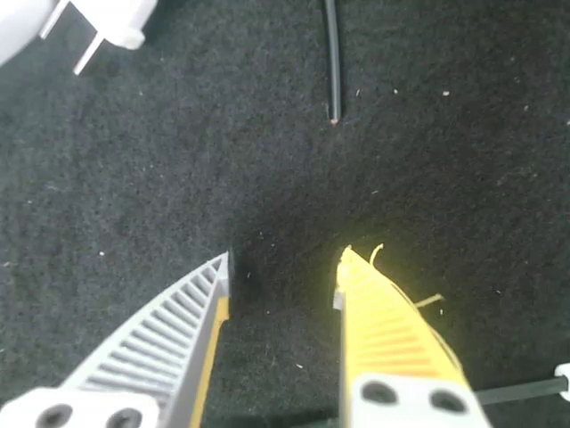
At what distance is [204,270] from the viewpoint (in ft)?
0.368

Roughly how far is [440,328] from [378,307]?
0.162ft

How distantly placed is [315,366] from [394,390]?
65 mm

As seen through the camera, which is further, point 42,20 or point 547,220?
point 547,220

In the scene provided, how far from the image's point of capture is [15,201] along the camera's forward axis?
11.9 centimetres

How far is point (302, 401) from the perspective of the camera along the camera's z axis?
137mm

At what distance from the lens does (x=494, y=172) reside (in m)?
0.127

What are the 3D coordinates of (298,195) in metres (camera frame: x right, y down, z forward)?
(0.007, -0.004, 0.124)

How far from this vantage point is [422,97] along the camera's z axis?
12.1 centimetres

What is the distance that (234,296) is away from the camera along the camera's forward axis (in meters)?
0.129

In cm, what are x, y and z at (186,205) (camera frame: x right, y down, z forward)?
(-2.7, -0.1, 12.3)

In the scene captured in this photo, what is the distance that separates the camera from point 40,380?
13.0 cm

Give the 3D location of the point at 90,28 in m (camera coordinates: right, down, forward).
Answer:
(-0.051, -0.049, 0.112)

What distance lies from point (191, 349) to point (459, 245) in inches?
3.55

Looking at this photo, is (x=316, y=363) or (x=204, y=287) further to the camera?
(x=316, y=363)

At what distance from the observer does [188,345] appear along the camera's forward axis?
8.7 centimetres

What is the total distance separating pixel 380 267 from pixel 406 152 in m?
0.037

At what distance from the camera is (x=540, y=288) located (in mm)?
135

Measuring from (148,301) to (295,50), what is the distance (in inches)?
3.45

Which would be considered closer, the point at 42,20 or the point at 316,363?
the point at 42,20

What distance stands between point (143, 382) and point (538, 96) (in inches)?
5.21
